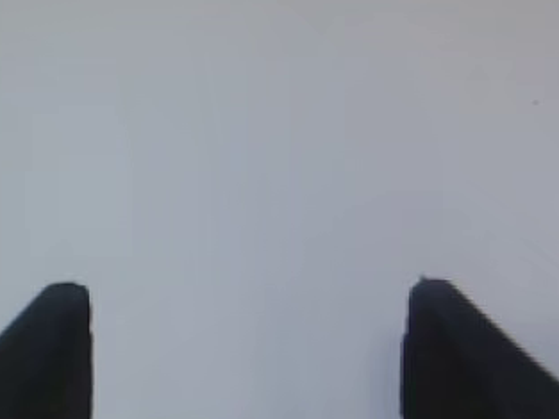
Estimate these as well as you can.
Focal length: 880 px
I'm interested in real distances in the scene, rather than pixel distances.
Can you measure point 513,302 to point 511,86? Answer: Roughly 4.4 inches in a straight line.
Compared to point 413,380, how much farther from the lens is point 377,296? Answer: About 9.7 inches.
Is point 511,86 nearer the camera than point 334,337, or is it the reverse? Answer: Looks like point 334,337.
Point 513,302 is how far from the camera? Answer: Close to 14.4 inches.
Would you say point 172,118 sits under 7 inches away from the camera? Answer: No
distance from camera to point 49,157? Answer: Somewhere near 15.2 inches.
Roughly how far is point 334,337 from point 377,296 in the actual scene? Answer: Roughly 1.0 inches.
